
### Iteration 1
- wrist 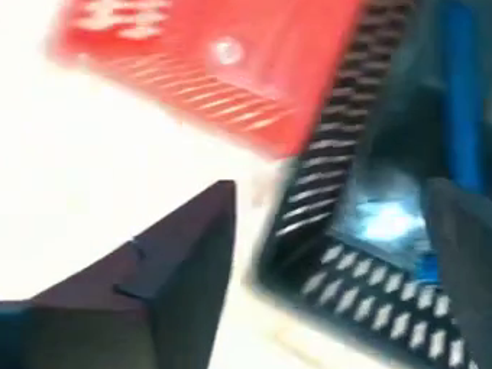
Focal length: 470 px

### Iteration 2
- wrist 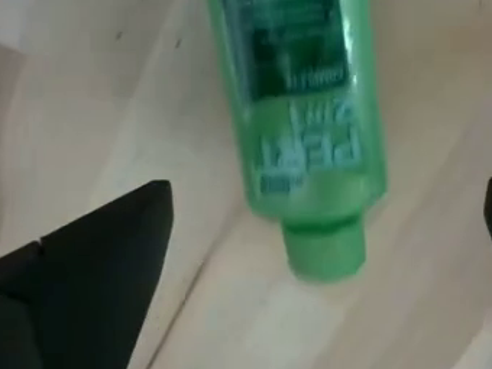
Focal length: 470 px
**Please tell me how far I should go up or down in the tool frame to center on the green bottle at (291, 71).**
up: 30 mm

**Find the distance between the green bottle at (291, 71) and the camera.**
106 mm

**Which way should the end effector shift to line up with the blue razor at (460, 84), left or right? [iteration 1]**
right

